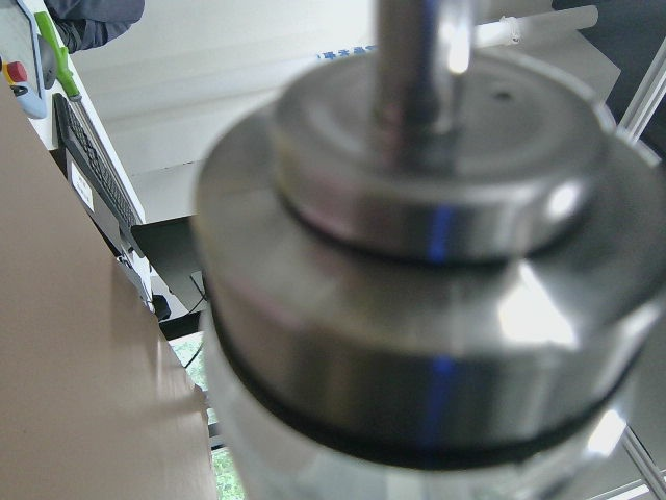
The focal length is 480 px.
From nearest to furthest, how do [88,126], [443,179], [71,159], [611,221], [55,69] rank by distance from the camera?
[443,179] < [611,221] < [71,159] < [55,69] < [88,126]

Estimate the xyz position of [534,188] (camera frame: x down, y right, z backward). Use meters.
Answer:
(-0.024, 0.081, -0.194)

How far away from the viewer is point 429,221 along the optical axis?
7.08 inches

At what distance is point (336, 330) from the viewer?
164 mm

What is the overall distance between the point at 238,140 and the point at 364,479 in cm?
15.8

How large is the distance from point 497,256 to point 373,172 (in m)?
0.058

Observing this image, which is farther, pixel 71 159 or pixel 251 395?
pixel 71 159

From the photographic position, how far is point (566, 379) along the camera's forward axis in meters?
0.184

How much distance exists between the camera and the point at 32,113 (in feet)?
2.493

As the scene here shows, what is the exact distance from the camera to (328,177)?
18.5cm

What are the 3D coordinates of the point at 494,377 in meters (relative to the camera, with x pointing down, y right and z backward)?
(0.045, 0.056, -0.169)

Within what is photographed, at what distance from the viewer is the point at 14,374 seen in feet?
1.249

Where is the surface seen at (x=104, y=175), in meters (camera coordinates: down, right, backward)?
(-0.165, -0.518, -1.085)

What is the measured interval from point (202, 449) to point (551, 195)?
102.2 centimetres

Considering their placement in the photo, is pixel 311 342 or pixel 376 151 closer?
pixel 311 342

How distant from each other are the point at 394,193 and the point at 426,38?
6.2 cm

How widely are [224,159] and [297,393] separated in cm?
10.8

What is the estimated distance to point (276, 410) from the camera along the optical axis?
0.189 m

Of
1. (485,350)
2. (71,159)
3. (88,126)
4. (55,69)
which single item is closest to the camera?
(485,350)

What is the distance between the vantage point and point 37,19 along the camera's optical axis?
983mm

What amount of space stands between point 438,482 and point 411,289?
0.262 ft

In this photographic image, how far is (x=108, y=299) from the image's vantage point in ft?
2.166

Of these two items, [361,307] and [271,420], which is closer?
[361,307]
